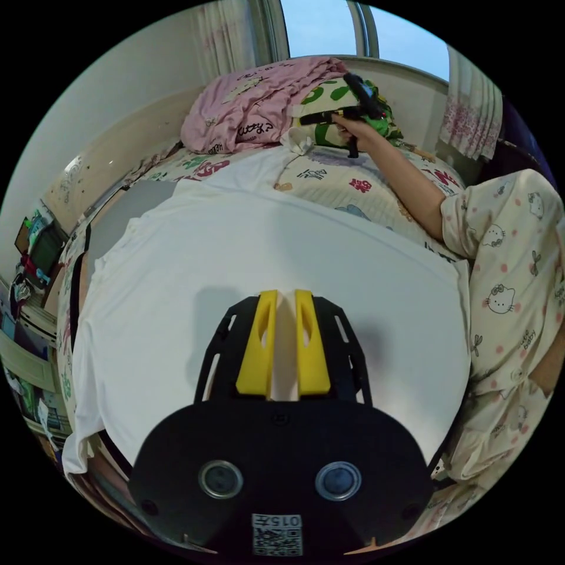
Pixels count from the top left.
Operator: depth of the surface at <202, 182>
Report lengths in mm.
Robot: 494 mm
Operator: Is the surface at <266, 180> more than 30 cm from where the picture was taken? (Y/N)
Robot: Y
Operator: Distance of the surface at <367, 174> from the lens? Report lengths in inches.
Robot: 18.0 in
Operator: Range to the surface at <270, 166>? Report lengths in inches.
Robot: 20.0 in
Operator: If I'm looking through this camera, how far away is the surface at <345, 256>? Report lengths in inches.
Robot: 10.7 in
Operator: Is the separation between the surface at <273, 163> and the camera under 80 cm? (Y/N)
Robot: Y
